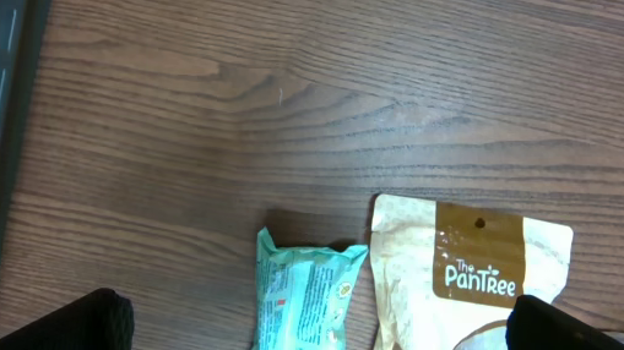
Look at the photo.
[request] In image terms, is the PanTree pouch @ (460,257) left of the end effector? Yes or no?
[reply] No
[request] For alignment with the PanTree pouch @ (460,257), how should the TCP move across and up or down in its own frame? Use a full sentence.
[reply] The sideways and vertical offset from the gripper's axis to the PanTree pouch @ (460,257) is 3.9 inches to the right and 4.0 inches down.
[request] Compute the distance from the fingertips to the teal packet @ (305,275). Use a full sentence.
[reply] The distance from the fingertips to the teal packet @ (305,275) is 6.9 inches.
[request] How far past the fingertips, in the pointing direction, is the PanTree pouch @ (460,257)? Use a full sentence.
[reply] Along the tool axis, the PanTree pouch @ (460,257) sits beyond the tool tip by 5.9 inches.
